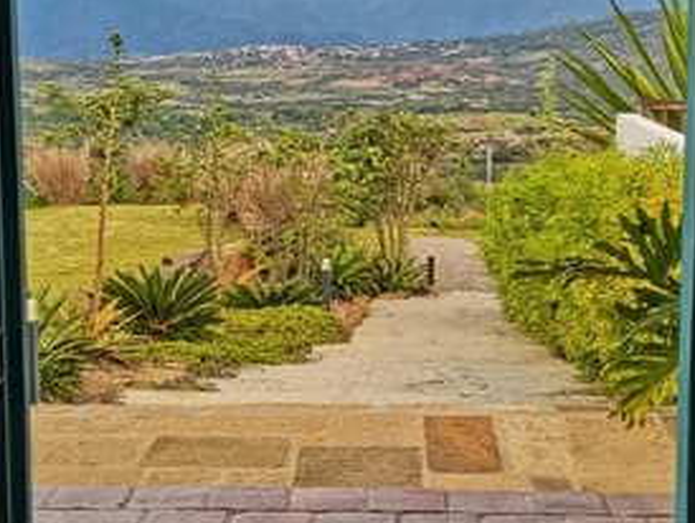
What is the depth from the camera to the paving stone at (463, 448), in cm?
414.1
